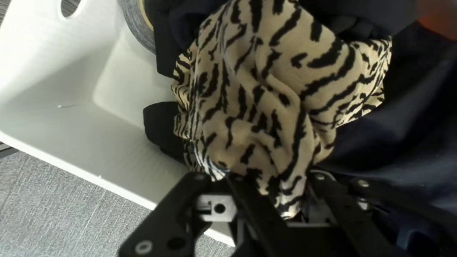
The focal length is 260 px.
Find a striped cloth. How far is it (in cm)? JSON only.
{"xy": [257, 117], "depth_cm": 12.8}
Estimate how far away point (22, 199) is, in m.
1.089
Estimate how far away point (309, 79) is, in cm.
11.6
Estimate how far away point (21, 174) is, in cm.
106.9
